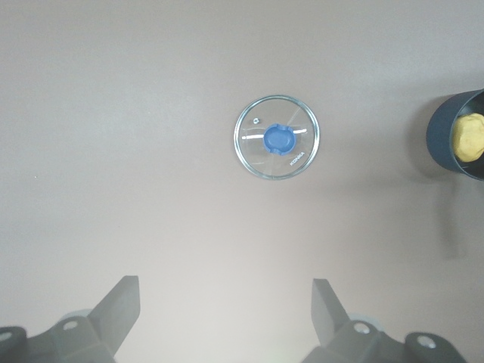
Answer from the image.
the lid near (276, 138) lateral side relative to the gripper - right
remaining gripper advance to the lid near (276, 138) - 404 millimetres
